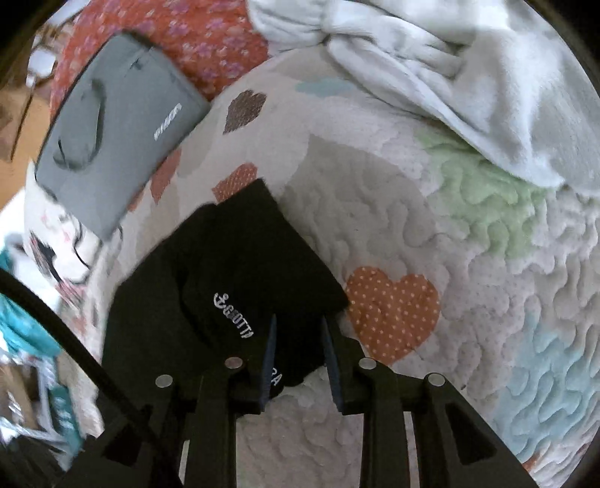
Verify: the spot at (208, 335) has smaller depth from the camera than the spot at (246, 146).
Yep
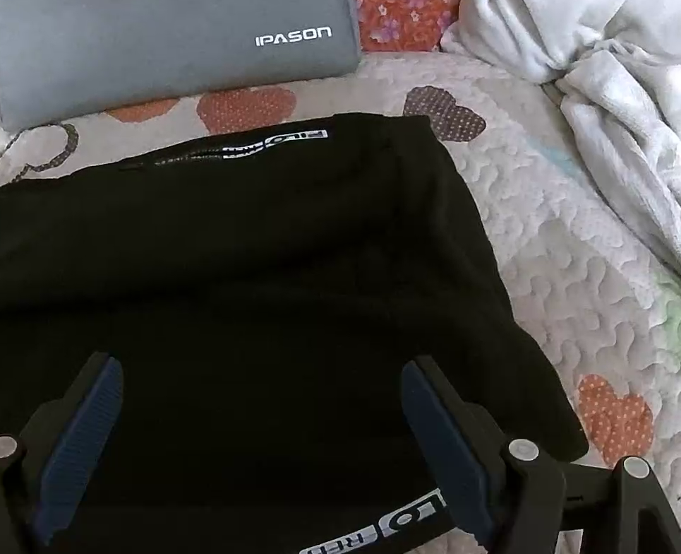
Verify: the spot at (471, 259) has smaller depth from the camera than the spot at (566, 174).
Yep
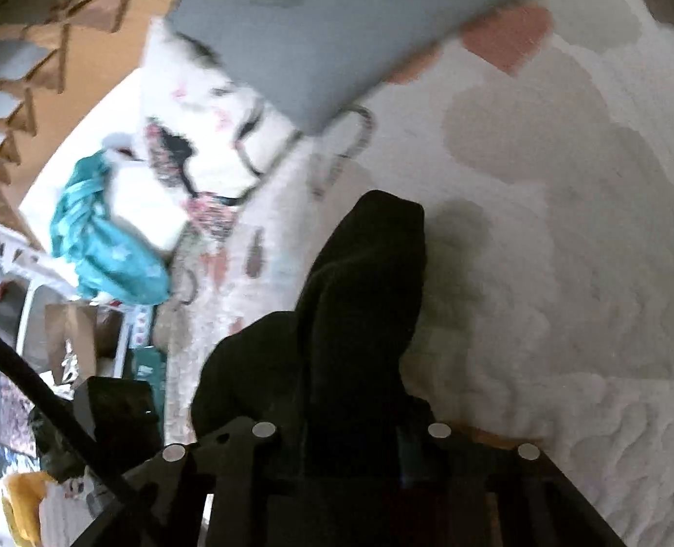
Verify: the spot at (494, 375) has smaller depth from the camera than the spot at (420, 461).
Nope
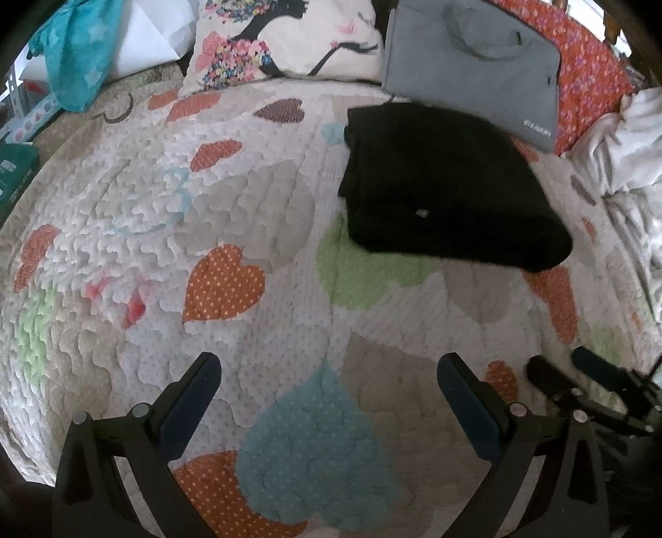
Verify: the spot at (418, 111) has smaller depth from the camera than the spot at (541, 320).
Nope
